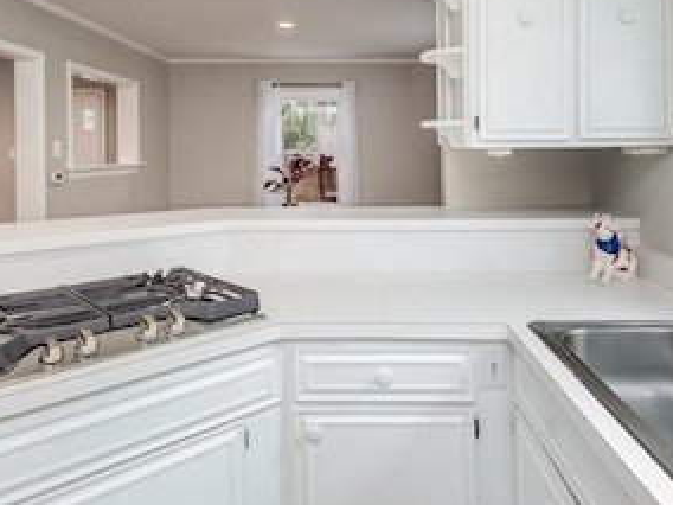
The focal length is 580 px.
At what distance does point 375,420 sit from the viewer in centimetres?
154

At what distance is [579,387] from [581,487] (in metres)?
0.16

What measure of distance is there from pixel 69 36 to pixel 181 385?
3.92m

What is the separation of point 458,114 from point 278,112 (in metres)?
4.92

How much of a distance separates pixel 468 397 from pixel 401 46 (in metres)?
4.72

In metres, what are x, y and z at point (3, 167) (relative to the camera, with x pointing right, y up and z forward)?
(-3.15, 0.85, 5.52)

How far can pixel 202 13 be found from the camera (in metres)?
4.14

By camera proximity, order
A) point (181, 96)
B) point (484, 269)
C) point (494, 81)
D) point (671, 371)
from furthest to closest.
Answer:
point (181, 96), point (484, 269), point (494, 81), point (671, 371)

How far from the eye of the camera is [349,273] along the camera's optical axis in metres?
2.12

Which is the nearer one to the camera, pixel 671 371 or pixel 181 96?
pixel 671 371

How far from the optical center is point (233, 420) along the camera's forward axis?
1.46 meters

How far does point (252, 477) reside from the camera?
152cm

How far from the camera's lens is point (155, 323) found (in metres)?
1.37

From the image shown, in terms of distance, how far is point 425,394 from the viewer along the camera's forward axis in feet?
5.00

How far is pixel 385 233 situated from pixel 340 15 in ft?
8.94

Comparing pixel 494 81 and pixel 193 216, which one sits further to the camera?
pixel 193 216

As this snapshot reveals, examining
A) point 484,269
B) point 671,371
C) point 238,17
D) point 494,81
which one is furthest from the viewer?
point 238,17

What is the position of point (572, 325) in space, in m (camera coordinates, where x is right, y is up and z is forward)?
(0.59, -0.17, 1.45)

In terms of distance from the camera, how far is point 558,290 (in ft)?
5.99

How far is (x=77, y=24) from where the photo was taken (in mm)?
4345

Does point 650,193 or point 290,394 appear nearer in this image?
point 290,394

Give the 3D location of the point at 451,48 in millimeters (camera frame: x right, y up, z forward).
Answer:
(401, 715, 1905)

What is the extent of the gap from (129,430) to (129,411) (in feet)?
0.13
